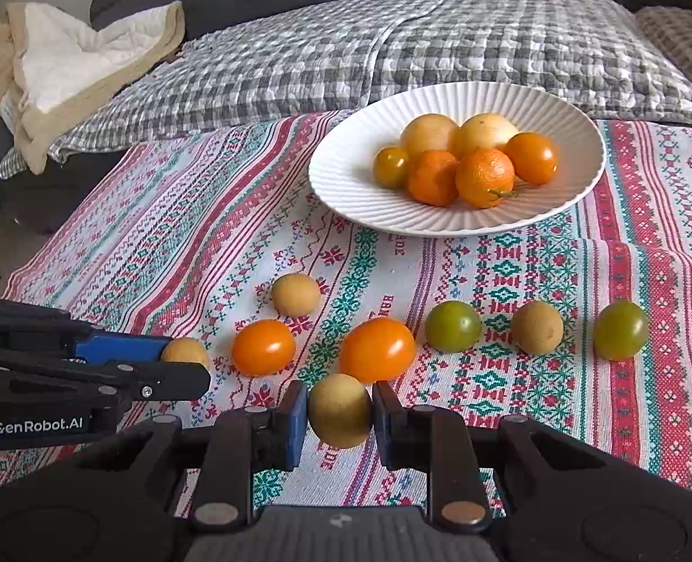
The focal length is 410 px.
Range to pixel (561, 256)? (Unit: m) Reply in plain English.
That's 0.218m.
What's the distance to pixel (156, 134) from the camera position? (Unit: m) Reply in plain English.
Approximately 0.566m.
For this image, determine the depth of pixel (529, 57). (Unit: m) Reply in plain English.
0.341m from the camera.
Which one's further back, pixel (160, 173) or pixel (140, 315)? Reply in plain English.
Pixel (160, 173) is deeper.
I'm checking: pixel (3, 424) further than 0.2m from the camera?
no
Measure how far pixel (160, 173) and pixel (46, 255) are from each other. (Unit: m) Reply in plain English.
0.187m or so.
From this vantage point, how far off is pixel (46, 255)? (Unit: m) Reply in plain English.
Looks like 0.438m.
